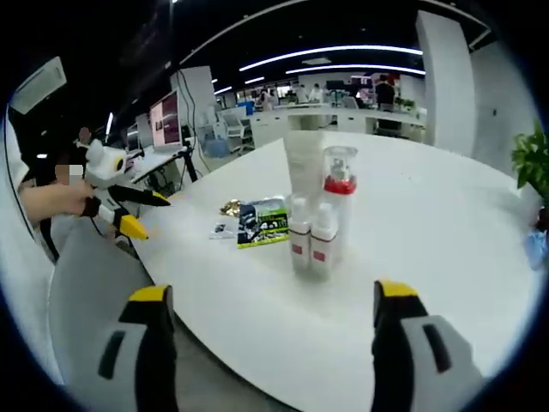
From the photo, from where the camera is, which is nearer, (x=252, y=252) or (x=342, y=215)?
(x=342, y=215)

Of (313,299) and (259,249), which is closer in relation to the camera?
(313,299)

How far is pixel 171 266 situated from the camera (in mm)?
296

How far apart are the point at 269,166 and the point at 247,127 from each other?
10.098 ft

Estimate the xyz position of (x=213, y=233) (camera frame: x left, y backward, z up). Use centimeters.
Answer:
(12.8, -36.7, -6.0)

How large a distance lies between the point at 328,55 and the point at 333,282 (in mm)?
5999

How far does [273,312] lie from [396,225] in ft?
0.908

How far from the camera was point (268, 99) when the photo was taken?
162.34 inches

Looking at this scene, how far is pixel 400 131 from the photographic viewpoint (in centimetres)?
238.6

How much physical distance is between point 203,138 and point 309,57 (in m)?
3.994

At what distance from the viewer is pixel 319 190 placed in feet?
0.764

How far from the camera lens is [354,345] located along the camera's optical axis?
0.471ft

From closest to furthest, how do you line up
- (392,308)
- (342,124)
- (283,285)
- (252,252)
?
(392,308) < (283,285) < (252,252) < (342,124)

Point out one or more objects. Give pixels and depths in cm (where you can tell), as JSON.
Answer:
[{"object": "tall white tube", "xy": [302, 162], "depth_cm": 22.6}, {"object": "red collar", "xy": [340, 184], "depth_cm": 20.0}, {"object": "round white table", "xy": [446, 257]}]

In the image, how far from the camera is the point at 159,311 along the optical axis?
0.217ft

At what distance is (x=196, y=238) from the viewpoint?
14.22 inches

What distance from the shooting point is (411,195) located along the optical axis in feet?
1.185

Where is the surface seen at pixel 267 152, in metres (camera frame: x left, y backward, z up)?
(0.027, -0.809, 0.244)
